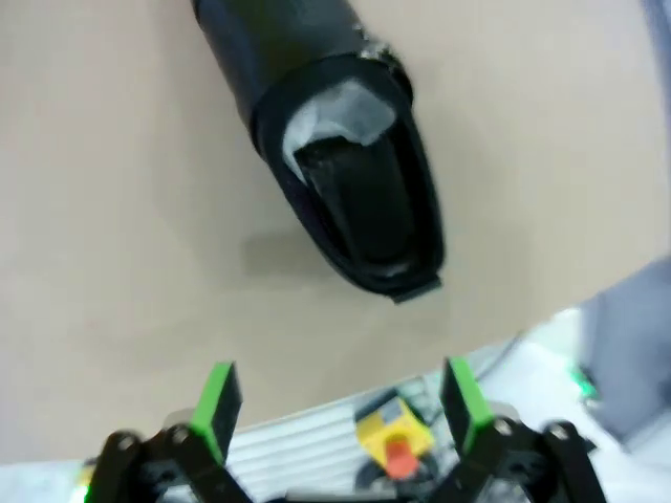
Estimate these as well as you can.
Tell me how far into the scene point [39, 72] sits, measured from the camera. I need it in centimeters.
19.5 centimeters, roughly.
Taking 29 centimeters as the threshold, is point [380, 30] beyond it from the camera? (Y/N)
N
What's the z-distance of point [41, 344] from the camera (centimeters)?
I'd estimate 26.9 centimeters.
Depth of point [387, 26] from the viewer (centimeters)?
Maybe 21.5 centimeters.
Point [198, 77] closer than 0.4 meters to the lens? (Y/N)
Y
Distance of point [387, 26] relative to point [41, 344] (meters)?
Roughly 0.383 meters.
